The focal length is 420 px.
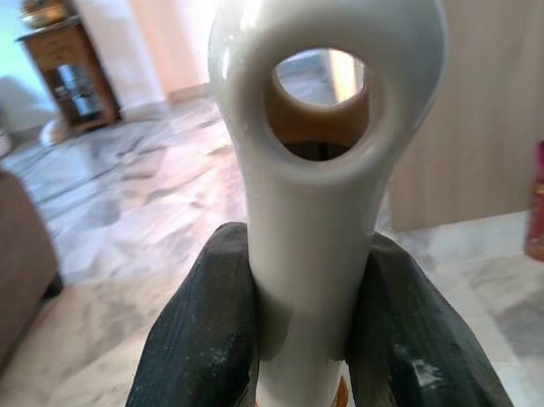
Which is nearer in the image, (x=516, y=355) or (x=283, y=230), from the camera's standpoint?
(x=283, y=230)

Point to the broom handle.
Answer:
(316, 173)

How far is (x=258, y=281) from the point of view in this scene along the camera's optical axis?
0.071m

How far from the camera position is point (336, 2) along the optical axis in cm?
6.3

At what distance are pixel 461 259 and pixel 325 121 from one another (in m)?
1.159

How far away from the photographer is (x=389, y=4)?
0.064m

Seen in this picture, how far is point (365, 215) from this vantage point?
0.204 ft

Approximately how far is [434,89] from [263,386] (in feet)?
0.227

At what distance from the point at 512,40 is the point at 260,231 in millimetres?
1086

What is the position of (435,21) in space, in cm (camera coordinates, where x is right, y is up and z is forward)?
(2.7, 3.0, 6.9)

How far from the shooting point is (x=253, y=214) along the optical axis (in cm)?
6.5

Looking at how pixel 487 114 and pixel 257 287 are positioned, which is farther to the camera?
pixel 487 114

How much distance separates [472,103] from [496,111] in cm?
6.9

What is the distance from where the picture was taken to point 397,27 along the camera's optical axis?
65 mm

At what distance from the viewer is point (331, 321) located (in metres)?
0.073

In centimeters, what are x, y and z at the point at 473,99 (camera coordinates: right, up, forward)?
(48.5, 25.0, 100.4)

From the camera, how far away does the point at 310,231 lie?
0.061 m

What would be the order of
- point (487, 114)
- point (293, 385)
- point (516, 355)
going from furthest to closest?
point (487, 114) → point (516, 355) → point (293, 385)
